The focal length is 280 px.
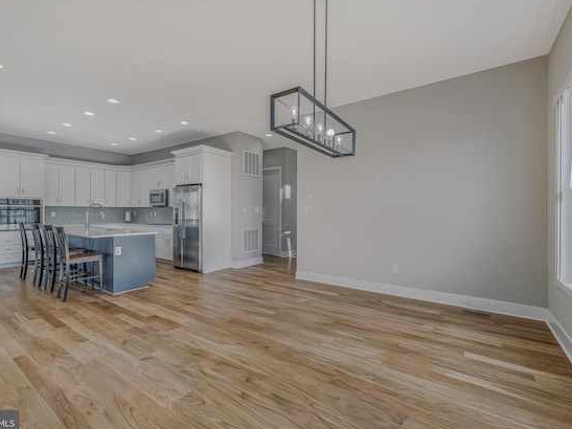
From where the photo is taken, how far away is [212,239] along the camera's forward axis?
19.0ft

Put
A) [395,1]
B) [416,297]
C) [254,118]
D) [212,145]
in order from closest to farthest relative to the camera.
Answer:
[395,1] → [416,297] → [254,118] → [212,145]

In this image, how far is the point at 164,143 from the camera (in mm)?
7224

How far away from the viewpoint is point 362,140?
176 inches

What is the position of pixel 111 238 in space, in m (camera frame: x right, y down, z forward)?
(-2.61, 0.35, 4.15)

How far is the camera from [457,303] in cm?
372

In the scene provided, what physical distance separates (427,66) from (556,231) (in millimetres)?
2279

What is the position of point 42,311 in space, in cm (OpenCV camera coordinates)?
(-296, 117, 337)

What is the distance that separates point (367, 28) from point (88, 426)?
12.2 feet

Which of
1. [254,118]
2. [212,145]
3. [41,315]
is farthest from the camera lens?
[212,145]

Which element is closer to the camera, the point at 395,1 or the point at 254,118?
the point at 395,1

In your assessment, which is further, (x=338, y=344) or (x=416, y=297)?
(x=416, y=297)

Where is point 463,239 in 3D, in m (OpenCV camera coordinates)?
(2.29, 0.31, 3.69)

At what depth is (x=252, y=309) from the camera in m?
3.58

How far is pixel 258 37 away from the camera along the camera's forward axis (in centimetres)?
282

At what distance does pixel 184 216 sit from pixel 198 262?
3.27 ft

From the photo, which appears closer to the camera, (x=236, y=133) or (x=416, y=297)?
(x=416, y=297)

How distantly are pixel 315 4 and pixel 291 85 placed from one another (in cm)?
145

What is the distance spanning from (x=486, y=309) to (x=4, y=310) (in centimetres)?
591

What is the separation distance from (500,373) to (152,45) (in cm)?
437

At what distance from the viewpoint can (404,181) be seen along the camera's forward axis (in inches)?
162

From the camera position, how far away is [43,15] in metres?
2.47

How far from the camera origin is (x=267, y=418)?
1.71m
